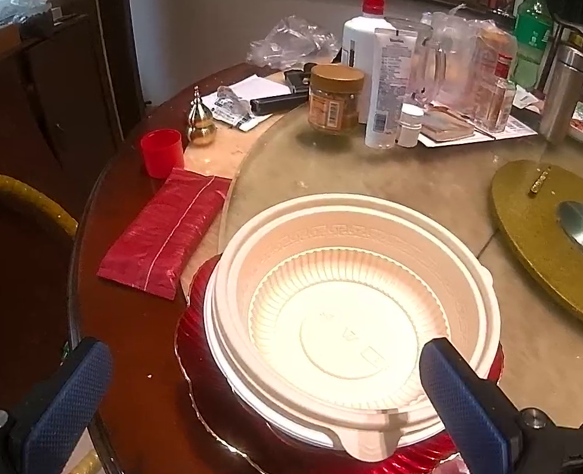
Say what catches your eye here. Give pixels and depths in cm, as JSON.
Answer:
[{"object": "red packet", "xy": [163, 241], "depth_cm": 33.8}, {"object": "red cup", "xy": [161, 151], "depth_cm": 41.7}, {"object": "gold turntable disc", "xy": [568, 259], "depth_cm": 34.0}]

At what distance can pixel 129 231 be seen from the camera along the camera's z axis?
34.3cm

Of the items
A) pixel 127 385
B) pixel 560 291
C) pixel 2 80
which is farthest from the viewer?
pixel 2 80

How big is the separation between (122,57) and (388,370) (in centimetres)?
169.3

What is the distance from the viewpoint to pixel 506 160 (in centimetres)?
51.6

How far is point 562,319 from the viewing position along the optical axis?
1.009 ft

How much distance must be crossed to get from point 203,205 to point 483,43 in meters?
0.50

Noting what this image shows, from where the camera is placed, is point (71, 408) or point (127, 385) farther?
point (127, 385)

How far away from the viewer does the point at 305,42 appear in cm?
67.6

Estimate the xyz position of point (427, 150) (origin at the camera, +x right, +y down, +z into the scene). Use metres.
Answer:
(0.206, -0.129, 0.518)

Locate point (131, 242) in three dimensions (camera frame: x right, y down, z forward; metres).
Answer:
(-0.155, 0.005, 0.334)

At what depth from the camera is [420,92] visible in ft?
1.67

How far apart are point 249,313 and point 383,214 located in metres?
0.10

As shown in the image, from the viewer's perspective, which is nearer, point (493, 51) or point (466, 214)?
point (466, 214)

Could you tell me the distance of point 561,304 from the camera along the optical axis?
1.016 ft

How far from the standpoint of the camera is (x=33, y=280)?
2.913 feet

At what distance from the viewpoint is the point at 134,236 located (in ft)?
1.11

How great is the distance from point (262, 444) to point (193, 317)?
0.281 ft
